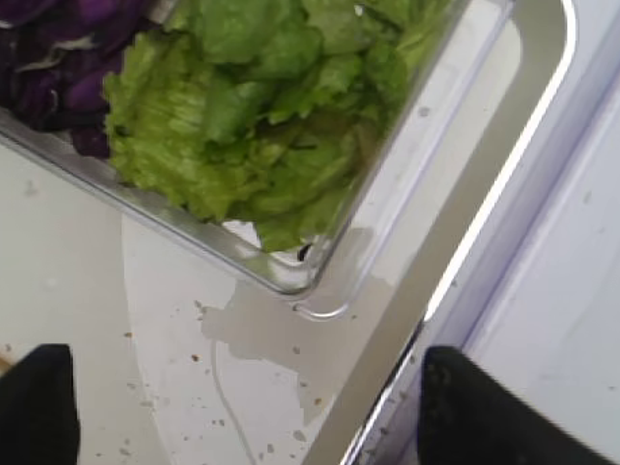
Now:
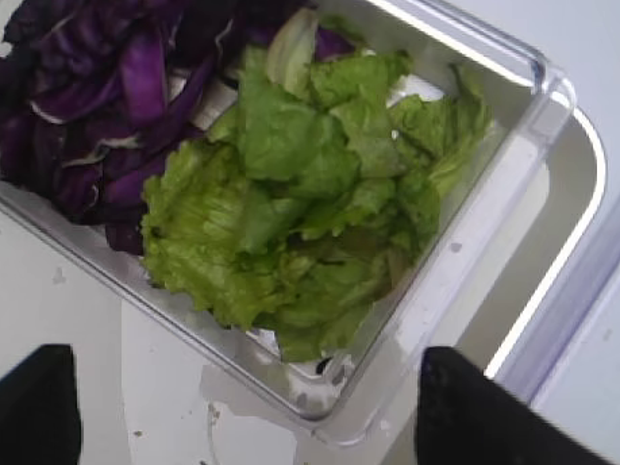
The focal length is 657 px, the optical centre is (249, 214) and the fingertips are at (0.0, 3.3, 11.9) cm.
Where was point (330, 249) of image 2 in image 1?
[300, 134]
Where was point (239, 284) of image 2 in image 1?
[211, 176]
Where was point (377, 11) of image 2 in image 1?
out of view
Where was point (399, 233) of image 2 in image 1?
[367, 106]
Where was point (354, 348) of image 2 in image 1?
[332, 230]
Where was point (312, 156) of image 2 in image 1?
[272, 35]
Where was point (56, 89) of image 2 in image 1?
out of view
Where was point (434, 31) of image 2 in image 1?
out of view
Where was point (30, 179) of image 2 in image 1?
out of view
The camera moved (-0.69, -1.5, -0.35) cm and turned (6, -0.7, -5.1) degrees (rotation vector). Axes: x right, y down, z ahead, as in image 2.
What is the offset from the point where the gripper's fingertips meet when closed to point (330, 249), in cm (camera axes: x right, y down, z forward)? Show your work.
Match in image 1: (300, 134)
Lens distortion: small
Without the rotation = (300, 134) rotated by (-6, 0.7, 5.1) degrees = (312, 208)
Shift in y = 208 - 249 = -41 px
Pixels from centre = 208 - 214 = -6 px
Depth = (focal length · move down - pixels from centre · move ahead) / shift = (657 · (-1.5) - (-6) · (-0.35)) / (-41) = (-985.5 - 2.1) / (-41) = -987.6 / (-41) = 24.1 cm
Right of the camera = (x - centre x) · depth / focal length = (330 - 249) · 24.1 / 657 = 3.0 cm
Down from the camera = (y - centre y) · depth / focal length = (249 - 214) · 24.1 / 657 = 1.3 cm
From the fingertips = (right, down, depth) - fingertips = (3.0, 1.3, 24.1) - (0.0, 3.3, 11.9) = (3.0, -2.0, 12.2) cm
Between the fingers? no
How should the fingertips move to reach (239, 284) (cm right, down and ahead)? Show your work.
Match in image 1: (211, 176)
Lens distortion: small
Without the rotation = (211, 176) rotated by (-6, 0.7, 5.1) degrees = (220, 242)
Shift in y = 242 - 284 = -42 px
Pixels from centre = 242 - 214 = 28 px
Depth = (focal length · move down - pixels from centre · move ahead) / shift = (657 · (-1.5) - 28 · (-0.35)) / (-42) = (-985.5 - (-9.8)) / (-42) = -975.7 / (-42) = 23.2 cm
Right of the camera = (x - centre x) · depth / focal length = (239 - 249) · 23.2 / 657 = -0.4 cm
Down from the camera = (y - centre y) · depth / focal length = (284 - 214) · 23.2 / 657 = 2.5 cm
From the fingertips = (right, down, depth) - fingertips = (-0.4, 2.5, 23.2) - (0.0, 3.3, 11.9) = (-0.4, -0.8, 11.3) cm
Between the fingers? no
